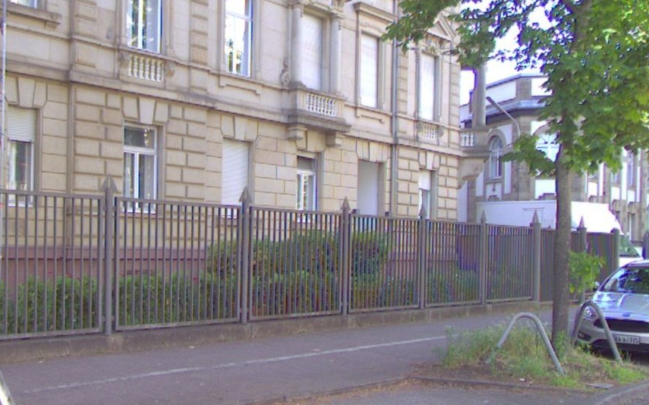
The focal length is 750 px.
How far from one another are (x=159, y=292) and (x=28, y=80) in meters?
6.71

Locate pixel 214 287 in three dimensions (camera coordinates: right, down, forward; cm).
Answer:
(-169, 125, 1145)

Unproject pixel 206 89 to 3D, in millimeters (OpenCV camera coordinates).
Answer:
(-2912, -2678, 18579)

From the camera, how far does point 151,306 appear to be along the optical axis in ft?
34.3

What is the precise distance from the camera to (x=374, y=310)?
14.0 meters

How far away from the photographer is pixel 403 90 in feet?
83.8

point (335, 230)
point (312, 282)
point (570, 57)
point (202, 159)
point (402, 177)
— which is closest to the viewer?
point (570, 57)

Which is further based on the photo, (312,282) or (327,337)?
(312,282)

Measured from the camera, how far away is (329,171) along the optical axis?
74.4 feet

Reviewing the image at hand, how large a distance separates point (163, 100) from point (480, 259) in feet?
26.1

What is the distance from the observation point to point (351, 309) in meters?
13.9

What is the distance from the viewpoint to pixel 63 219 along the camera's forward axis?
50.5ft

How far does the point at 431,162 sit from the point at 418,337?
1521 cm

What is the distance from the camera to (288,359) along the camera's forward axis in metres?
9.39

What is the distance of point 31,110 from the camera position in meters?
15.1

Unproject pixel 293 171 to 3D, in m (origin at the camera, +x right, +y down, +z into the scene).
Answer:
(-0.90, -0.84, 21.38)

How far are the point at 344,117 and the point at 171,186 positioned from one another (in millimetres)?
6841

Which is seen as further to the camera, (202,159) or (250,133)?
(250,133)

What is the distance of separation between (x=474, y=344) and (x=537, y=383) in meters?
1.35

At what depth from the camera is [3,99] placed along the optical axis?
13.2 m

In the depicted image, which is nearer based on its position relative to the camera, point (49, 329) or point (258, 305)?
point (49, 329)

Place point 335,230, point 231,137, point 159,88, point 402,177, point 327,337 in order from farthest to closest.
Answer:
1. point 402,177
2. point 231,137
3. point 159,88
4. point 335,230
5. point 327,337

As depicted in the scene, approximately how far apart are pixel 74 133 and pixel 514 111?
2586cm
